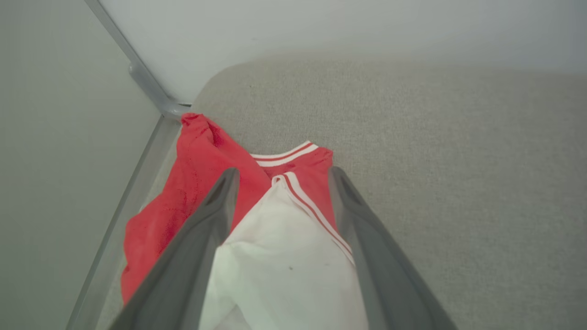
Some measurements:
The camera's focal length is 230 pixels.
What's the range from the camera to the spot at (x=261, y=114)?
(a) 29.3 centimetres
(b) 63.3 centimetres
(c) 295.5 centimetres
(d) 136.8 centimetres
a
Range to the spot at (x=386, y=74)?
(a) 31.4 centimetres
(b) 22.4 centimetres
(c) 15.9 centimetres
a
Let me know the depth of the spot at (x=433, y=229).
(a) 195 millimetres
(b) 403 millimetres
a
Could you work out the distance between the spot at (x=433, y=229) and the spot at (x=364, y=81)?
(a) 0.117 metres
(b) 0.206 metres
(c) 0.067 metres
b
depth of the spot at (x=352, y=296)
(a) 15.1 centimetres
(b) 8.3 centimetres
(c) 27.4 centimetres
a
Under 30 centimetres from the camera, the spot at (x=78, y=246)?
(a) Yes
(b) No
b
